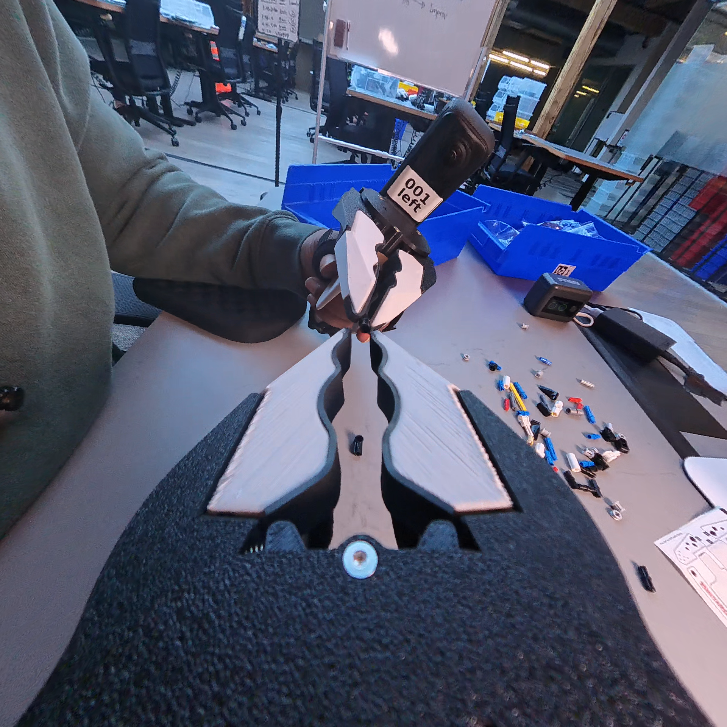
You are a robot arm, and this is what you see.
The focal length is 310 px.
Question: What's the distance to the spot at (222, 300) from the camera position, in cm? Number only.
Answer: 32.4

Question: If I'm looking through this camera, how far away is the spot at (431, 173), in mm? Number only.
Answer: 235

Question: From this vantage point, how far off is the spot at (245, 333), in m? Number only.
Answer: 0.310

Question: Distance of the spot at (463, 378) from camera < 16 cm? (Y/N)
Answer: N

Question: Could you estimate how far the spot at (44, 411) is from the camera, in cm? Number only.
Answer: 18.9

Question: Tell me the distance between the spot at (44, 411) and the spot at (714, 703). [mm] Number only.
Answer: 448

